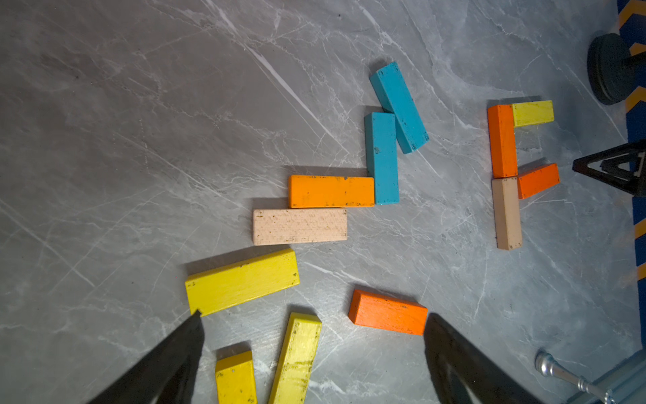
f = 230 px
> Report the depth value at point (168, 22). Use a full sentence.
The estimated depth of point (168, 22) from the camera is 18.6 cm.
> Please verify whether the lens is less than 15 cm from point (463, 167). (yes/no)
no
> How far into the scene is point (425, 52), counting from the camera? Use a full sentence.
The z-distance from the camera to point (425, 52) is 27.5 cm.
